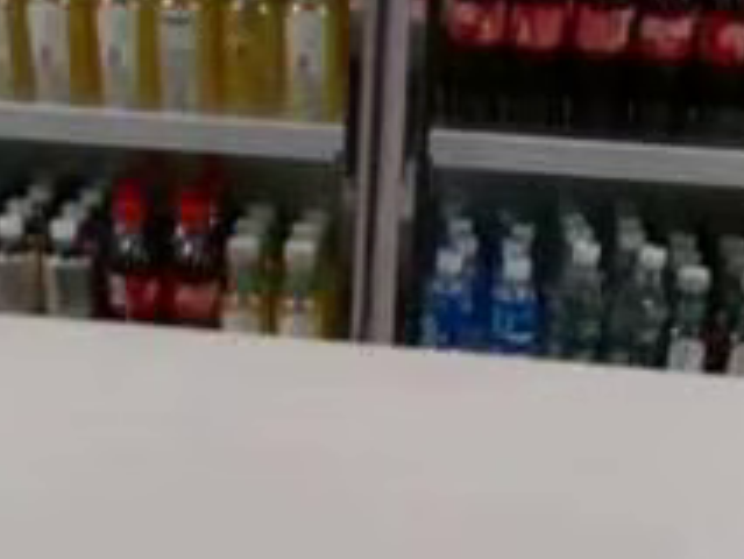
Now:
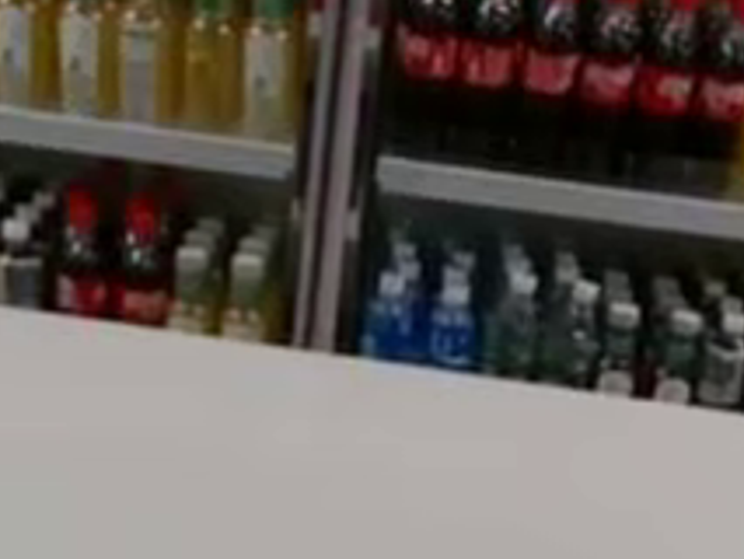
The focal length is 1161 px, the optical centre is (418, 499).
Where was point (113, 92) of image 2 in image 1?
[154, 82]
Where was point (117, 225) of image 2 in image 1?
[165, 219]
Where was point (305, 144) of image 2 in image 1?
[353, 123]
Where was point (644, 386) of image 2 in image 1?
[717, 354]
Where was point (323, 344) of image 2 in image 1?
[381, 329]
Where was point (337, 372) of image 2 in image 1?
[390, 364]
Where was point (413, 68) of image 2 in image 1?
[461, 34]
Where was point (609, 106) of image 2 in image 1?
[669, 60]
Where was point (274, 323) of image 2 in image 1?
[330, 309]
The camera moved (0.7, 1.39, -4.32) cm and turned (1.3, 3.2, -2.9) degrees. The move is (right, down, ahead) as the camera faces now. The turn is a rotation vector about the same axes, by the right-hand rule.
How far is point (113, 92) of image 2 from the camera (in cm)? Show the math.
Match in image 1: (154, 82)
Lens distortion: small
With the camera's turn undone = (154, 82) rotated by (-1.3, -3.2, 2.9) degrees = (108, 91)
Parallax in x = 108 − 113 = -5 px, too small to triangulate
Depth by eye ≈ 136.1 cm
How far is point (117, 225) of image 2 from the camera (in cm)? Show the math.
Match in image 1: (165, 219)
Lens distortion: small
With the camera's turn undone = (165, 219) rotated by (-1.3, -3.2, 2.9) degrees = (112, 229)
Parallax in x = 112 − 117 = -5 px, too small to triangulate
Depth by eye ≈ 147.5 cm
